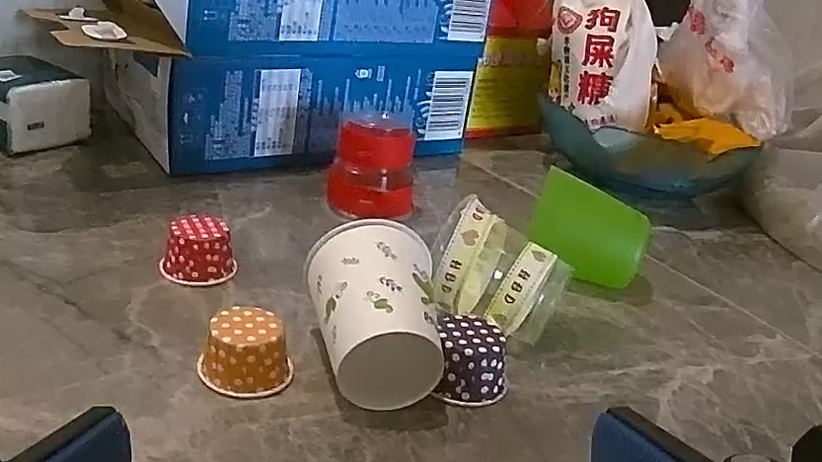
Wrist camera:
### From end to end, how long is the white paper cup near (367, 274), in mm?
close to 101 mm

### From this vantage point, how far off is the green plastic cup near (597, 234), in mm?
I'd estimate 486 mm.

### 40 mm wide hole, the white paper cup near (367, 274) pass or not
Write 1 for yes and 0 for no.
0

